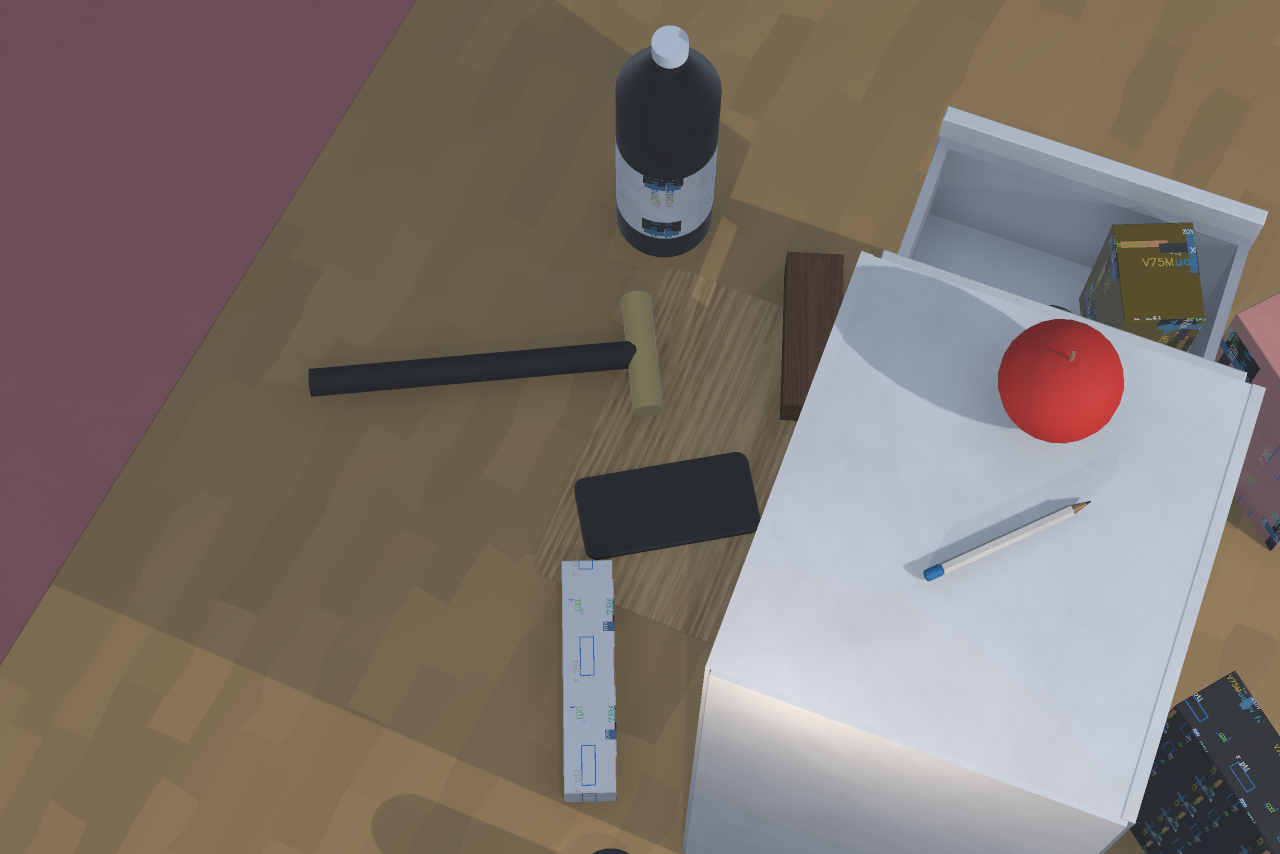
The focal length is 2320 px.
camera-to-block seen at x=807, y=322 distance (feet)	6.7
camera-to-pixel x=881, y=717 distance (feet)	4.5
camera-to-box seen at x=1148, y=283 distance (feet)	5.4
